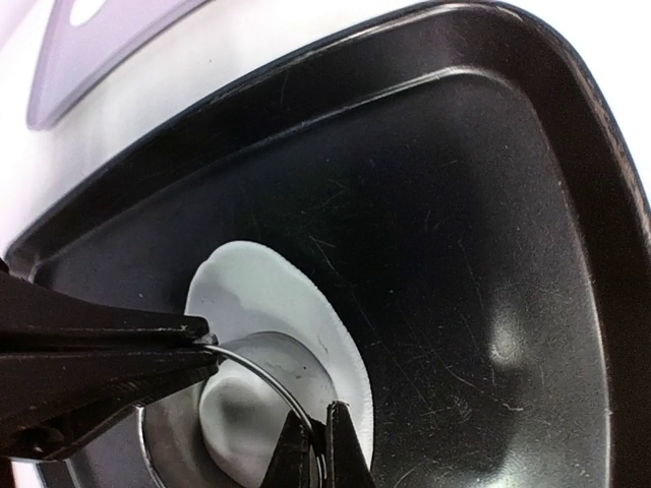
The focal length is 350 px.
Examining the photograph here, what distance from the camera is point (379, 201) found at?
13.5cm

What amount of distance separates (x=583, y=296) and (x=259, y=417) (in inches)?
5.07

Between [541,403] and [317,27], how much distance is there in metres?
0.19

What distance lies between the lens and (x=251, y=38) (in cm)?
16.1

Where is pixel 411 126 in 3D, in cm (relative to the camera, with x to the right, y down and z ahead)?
(3.8, -4.8, 13.2)

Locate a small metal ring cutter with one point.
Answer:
[259,369]

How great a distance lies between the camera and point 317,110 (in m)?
0.14

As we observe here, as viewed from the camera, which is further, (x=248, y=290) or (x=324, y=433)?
(x=248, y=290)

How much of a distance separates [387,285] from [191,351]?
0.246 ft

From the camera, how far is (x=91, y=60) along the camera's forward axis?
21.0 cm

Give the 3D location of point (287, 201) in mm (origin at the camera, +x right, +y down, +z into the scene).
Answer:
(-13, -18, 146)

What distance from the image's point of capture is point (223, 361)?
0.11 m

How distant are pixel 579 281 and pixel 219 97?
15.6 cm

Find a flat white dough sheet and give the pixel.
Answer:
(255, 290)

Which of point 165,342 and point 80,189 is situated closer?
point 165,342

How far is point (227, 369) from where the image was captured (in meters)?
0.12

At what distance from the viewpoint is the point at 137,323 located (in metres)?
0.09

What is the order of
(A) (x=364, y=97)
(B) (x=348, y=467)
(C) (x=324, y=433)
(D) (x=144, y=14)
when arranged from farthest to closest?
(D) (x=144, y=14) > (A) (x=364, y=97) > (C) (x=324, y=433) > (B) (x=348, y=467)

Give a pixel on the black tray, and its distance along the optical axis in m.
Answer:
[468, 203], 0.124 m

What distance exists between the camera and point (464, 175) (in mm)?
125
